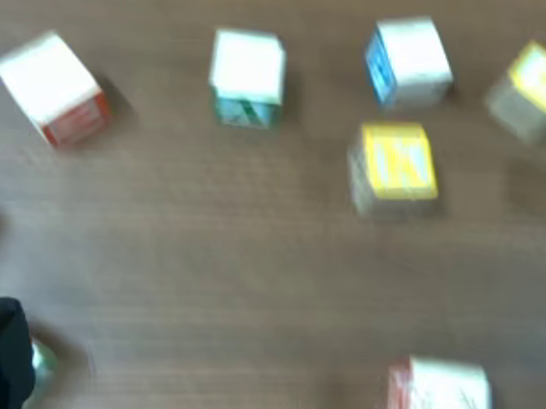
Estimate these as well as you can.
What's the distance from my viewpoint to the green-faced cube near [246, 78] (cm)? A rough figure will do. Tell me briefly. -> It's 27 cm away.
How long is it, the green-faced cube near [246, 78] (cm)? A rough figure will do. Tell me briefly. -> Somewhere around 5 cm.
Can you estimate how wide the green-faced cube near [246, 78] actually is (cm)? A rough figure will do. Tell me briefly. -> Close to 3 cm.
